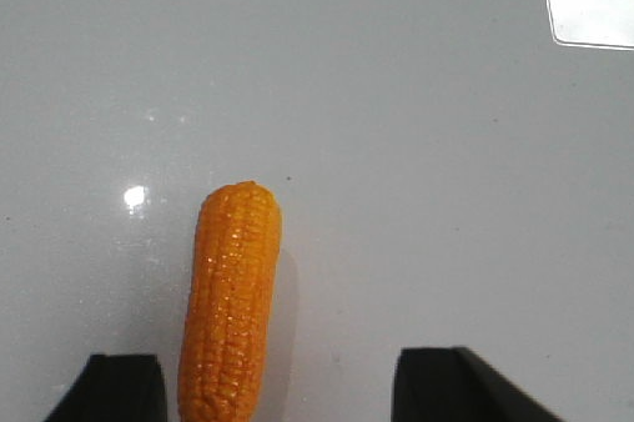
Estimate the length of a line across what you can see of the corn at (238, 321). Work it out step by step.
Real span ≈ 3.8 cm
Edge pixels: (188, 315), (267, 325)
Span in pixels = √((267 - 188)² + (325 - 315)²) = 80 px
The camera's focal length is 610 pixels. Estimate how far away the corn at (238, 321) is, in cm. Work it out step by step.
Distance = focal length × real span / span in pixels = 610 × 3.8 / 80 = 29.0 cm
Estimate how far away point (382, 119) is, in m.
0.387
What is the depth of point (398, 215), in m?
0.356
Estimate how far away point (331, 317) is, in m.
0.327
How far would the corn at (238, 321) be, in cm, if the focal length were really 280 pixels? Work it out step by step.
Distance = focal length × real span / span in pixels = 280 × 3.8 / 80 = 13.3 cm
